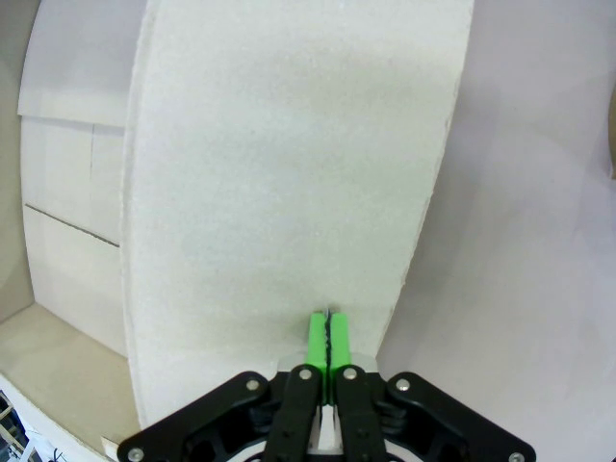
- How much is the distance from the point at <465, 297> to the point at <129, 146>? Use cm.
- 20.4 cm
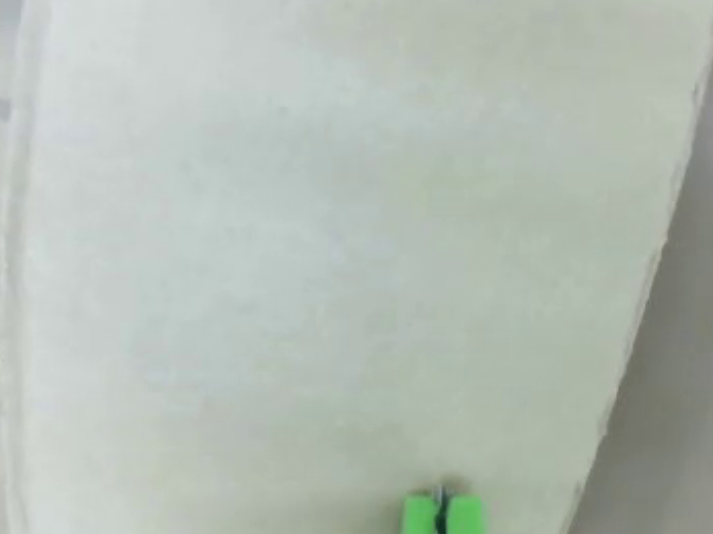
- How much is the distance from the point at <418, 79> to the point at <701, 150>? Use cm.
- 10.7 cm
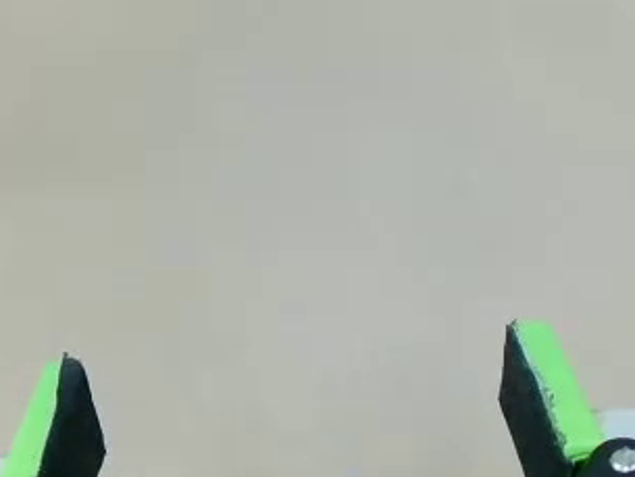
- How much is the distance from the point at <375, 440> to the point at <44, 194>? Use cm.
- 23.0 cm
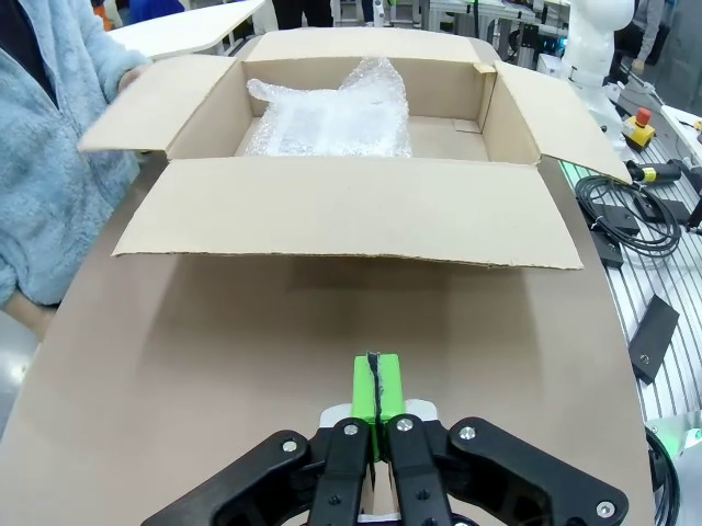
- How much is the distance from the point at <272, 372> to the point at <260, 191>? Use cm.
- 14.7 cm
